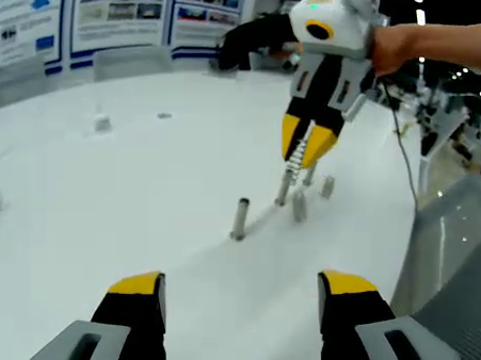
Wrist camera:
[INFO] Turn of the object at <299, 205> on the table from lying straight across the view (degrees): 81
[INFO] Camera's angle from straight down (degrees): 55
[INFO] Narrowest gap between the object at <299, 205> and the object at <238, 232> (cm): 8.7
